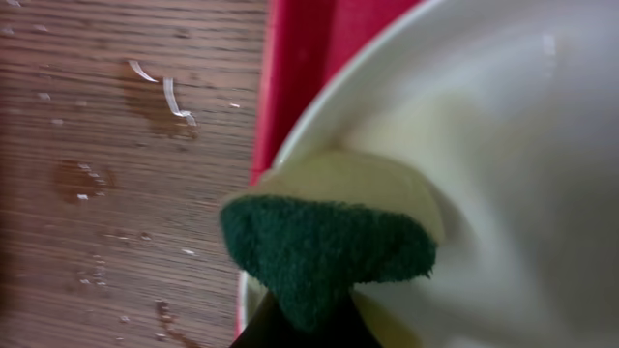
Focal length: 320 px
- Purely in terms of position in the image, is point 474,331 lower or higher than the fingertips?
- lower
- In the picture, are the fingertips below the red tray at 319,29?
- yes
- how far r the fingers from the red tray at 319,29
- approximately 7.4 cm
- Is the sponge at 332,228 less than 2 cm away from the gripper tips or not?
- no
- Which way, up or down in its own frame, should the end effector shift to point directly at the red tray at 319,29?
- up
